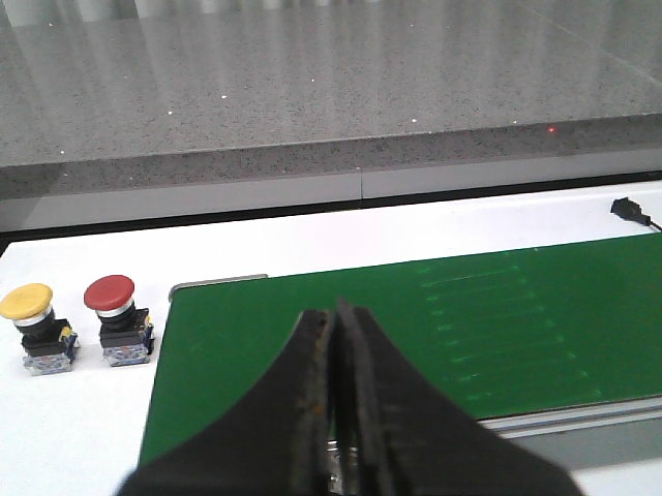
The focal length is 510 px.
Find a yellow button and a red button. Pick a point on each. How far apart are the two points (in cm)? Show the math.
Yellow button: at (28, 300), depth ≈ 40.3 cm
Red button: at (111, 291), depth ≈ 40.7 cm
Difference across the image ≈ 6.4 cm
Depth difference = 40.7 - 40.3 = 0.4 cm
Total distance = √(difference across the image² + depth difference²) = √(6.4² + 0.4²) = 6.4 cm
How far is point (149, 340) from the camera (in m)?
0.45
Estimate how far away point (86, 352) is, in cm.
45.5
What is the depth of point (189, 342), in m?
0.37
